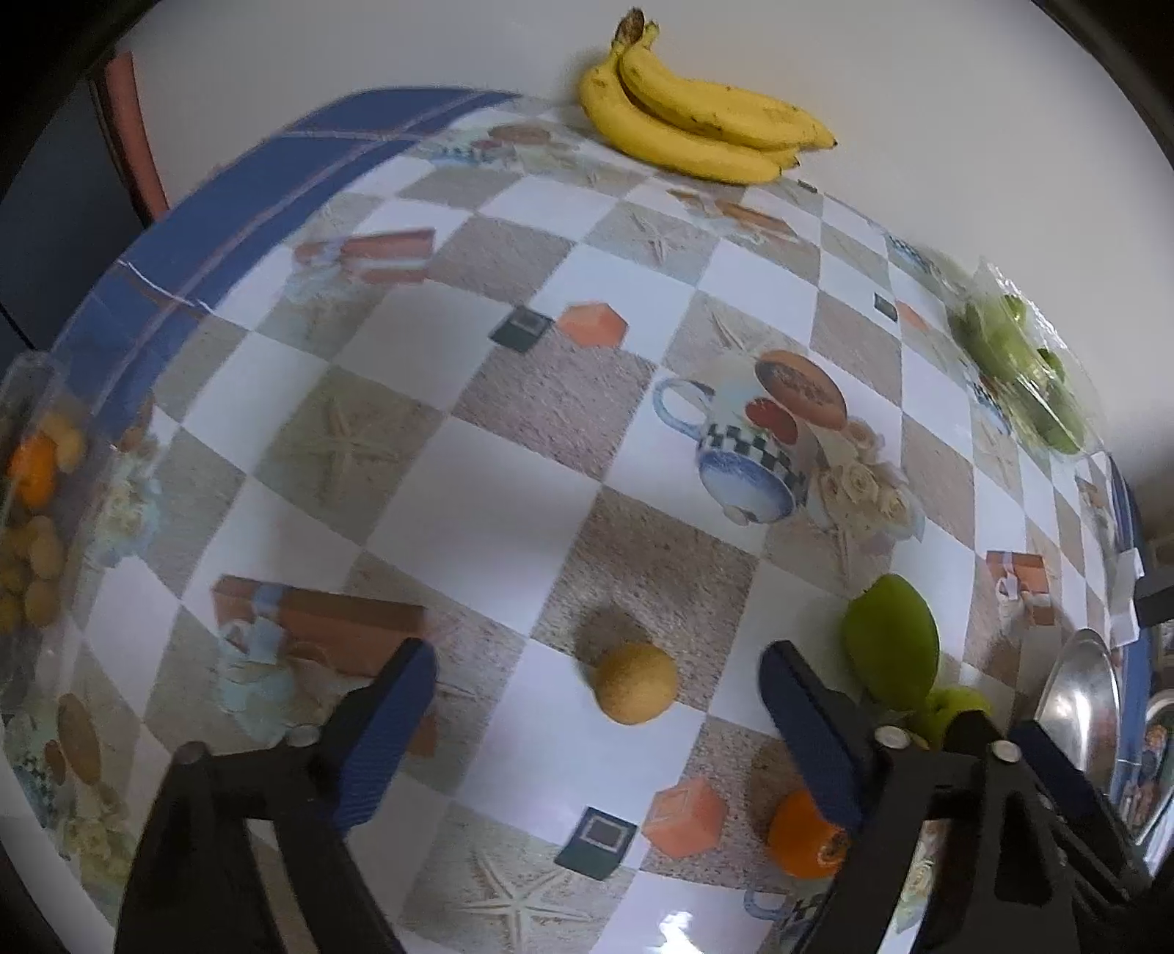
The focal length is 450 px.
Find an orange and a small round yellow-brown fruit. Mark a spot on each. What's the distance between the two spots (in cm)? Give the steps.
Orange: pixel (805, 846), depth ≈ 10.4 cm
Small round yellow-brown fruit: pixel (637, 674), depth ≈ 12.4 cm
Gap across the image ≈ 8.1 cm
Depth gap = 12.4 - 10.4 = 2.0 cm
Total distance = √(gap across the image² + depth gap²) = √(8.1² + 2.0²) = 8.3 cm
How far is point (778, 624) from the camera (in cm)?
15.7
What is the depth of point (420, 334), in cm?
17.7
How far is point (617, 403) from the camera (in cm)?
17.7
